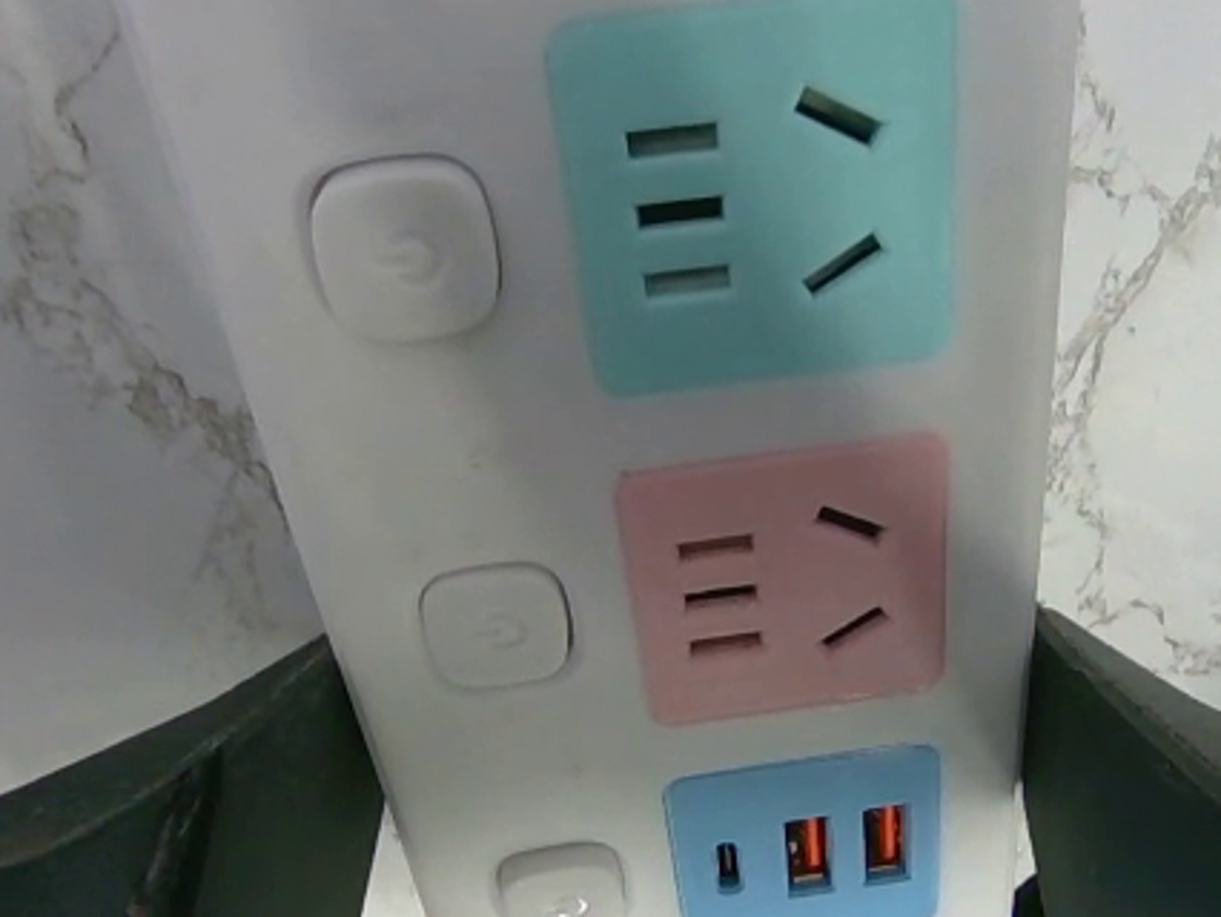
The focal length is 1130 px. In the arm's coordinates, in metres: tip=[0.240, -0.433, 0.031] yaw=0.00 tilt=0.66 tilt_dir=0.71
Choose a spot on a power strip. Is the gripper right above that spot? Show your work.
Power strip: at (623, 181)
Where the gripper would land: (700, 641)
Gap right in the picture ≈ -0.020 m
Gap up in the picture ≈ 0.065 m
Picture right, in the arm's axes = (cos(yaw), sin(yaw)) = (cos(0.00), sin(0.00)) = (1.000, 0.000)
Picture up, in the arm's axes = (-sin(yaw), cos(yaw)) = (0.000, 1.000)
Move = gap right · picture right + gap up · picture up = -0.020 · (1.000, 0.000) + 0.065 · (0.000, 1.000) = (-0.020, 0.065) m
Target = tip + move = (0.240, -0.433) + (-0.020, 0.065) = (0.220, -0.368) m
Length of the move = √((-0.020)² + 0.065²) = 0.068 m
Lined up (within 0.02 m)? 0.068 ≥ 0.02, so no
